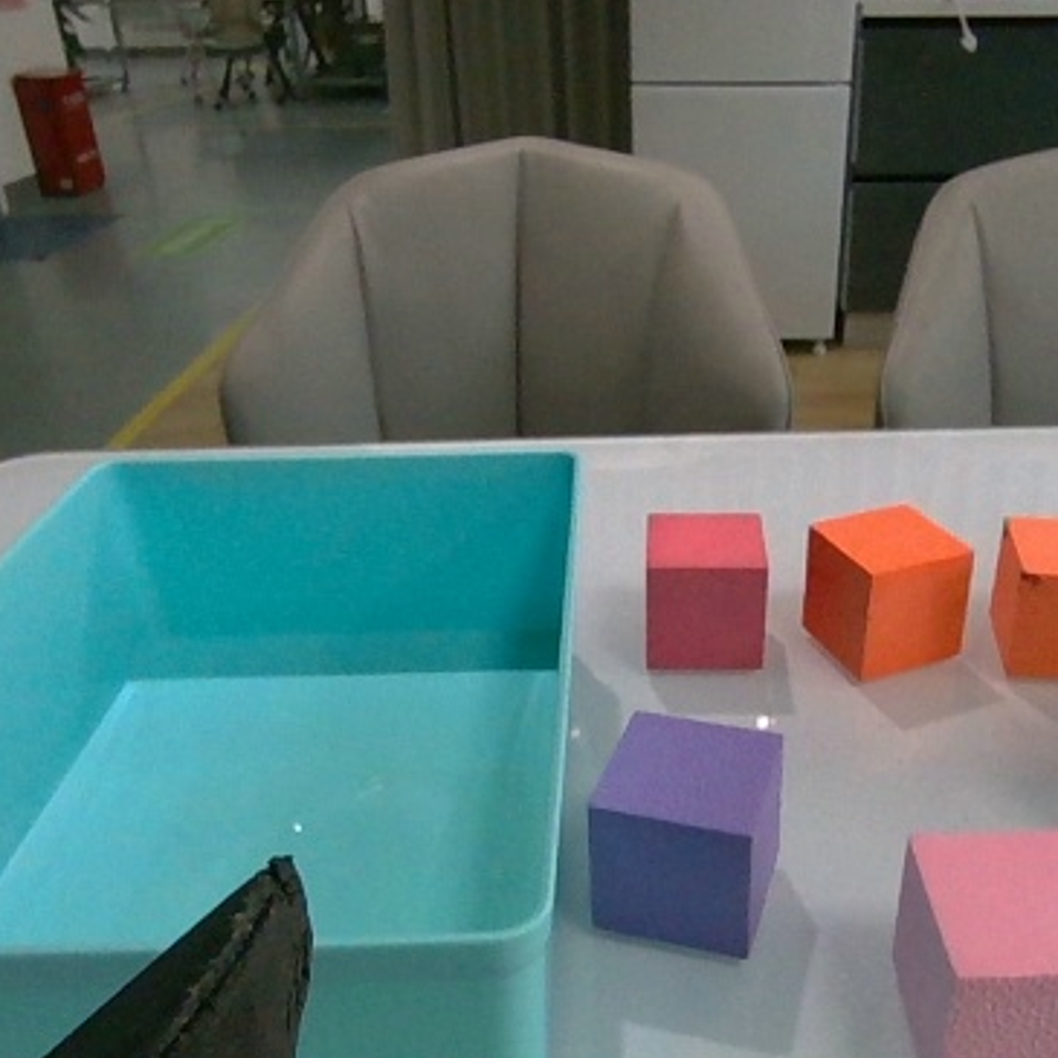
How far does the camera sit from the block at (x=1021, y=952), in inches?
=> The camera is 13.3 inches from the block at (x=1021, y=952).
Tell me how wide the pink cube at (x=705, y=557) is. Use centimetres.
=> roughly 5.7 centimetres
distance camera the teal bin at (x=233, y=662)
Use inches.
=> Around 23.2 inches.
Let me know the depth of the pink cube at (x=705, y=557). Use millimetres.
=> The pink cube at (x=705, y=557) sits about 556 millimetres away.
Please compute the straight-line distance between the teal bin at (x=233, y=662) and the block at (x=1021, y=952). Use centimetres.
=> Somewhere around 41.3 centimetres.
